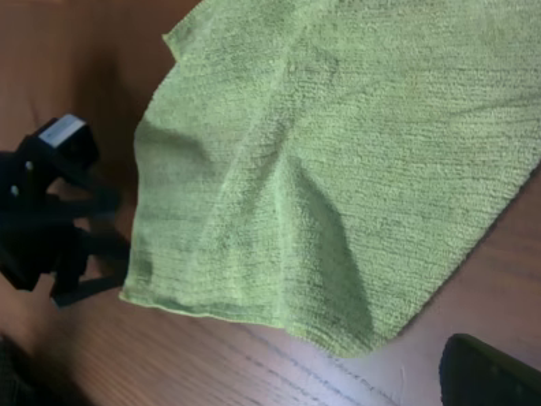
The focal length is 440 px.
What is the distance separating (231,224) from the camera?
312mm

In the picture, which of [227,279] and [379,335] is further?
[227,279]

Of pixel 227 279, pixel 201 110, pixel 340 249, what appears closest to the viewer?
pixel 340 249

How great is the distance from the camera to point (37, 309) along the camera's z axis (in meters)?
0.427

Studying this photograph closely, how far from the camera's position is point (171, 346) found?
33.1 centimetres

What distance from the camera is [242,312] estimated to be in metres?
0.298

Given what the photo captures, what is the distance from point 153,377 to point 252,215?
0.154 m

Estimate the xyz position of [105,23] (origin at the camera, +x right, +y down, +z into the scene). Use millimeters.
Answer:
(-160, -174, 415)

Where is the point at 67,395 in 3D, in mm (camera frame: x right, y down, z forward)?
(-188, 179, 389)

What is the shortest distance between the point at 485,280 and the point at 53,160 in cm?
26.2

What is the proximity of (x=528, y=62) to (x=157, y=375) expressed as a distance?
1.024 ft

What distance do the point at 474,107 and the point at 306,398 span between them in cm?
19.0

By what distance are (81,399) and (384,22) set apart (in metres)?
0.385

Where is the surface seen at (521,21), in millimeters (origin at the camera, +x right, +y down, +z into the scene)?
(124, -91, 236)

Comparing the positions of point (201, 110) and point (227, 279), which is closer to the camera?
point (227, 279)

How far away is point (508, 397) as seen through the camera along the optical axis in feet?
0.254

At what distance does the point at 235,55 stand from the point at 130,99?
12.0 centimetres

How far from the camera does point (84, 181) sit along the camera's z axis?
28.1 cm

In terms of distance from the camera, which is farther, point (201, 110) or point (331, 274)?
point (201, 110)

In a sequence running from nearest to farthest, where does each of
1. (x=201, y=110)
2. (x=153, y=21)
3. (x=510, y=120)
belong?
(x=510, y=120) → (x=201, y=110) → (x=153, y=21)

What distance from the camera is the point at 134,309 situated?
0.355 m

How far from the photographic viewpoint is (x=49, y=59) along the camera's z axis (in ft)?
1.511

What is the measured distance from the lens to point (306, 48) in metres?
0.295
